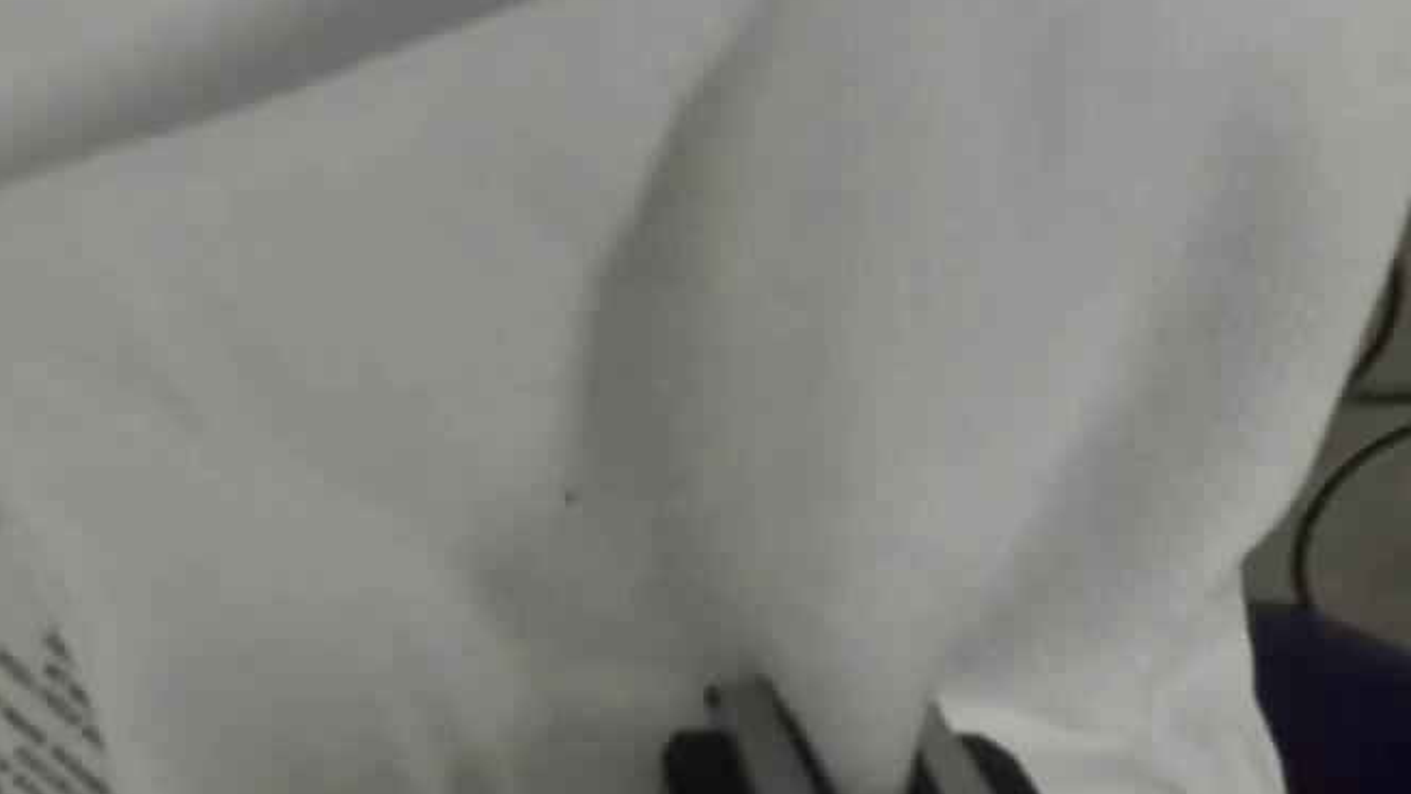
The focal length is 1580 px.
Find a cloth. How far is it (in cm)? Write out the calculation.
Location: (747, 322)
Edges: (33, 554), (1350, 345)
Size in pixels = sqrt((1350 - 33)^2 + (554 - 345)^2) = 1333 px
True size ≈ 12.9 cm
Depth = focal length * true size / size in pixels = 1580 * 12.9 / 1333 = 15.3 cm
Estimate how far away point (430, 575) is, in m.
0.16
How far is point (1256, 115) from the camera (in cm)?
14.5
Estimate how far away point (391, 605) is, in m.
0.16
